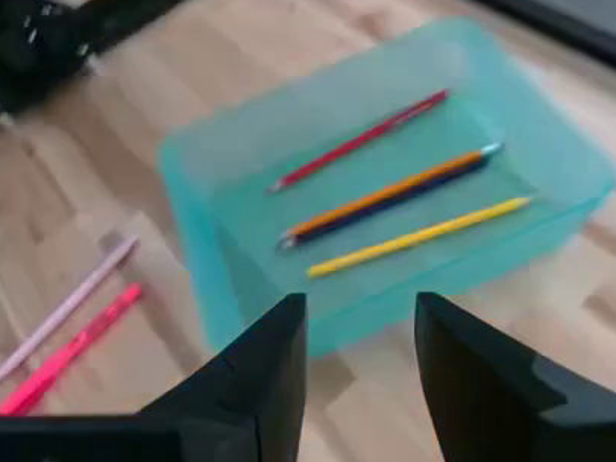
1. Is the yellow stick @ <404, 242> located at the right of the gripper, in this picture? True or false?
True
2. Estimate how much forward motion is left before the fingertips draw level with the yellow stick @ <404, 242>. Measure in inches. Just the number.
9.2
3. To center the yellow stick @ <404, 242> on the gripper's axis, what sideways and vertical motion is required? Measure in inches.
1.9 right, 3.1 down
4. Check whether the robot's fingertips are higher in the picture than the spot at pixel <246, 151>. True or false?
False
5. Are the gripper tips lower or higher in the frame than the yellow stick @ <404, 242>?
Lower
